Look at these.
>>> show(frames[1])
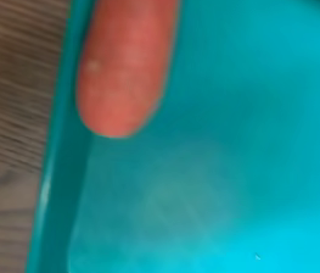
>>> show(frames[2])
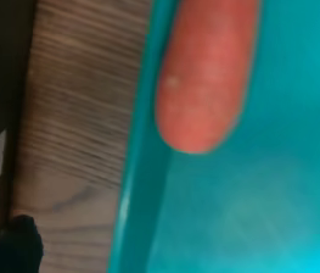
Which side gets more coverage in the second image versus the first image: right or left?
left
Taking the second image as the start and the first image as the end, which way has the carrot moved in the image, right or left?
left
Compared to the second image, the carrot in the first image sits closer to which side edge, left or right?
left
